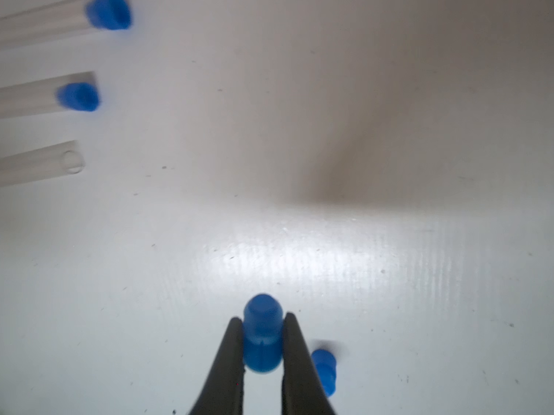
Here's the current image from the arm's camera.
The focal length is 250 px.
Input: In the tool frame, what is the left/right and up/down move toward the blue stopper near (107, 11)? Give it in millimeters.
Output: 80 left, 109 up
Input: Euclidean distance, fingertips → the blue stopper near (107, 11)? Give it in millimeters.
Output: 163
